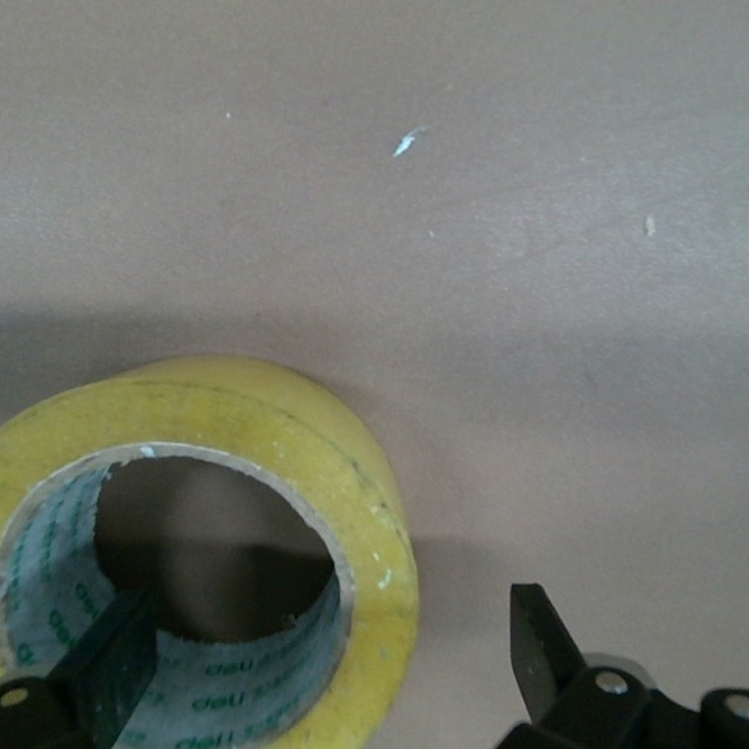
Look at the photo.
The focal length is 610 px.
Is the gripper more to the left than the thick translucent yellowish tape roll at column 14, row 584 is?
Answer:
no
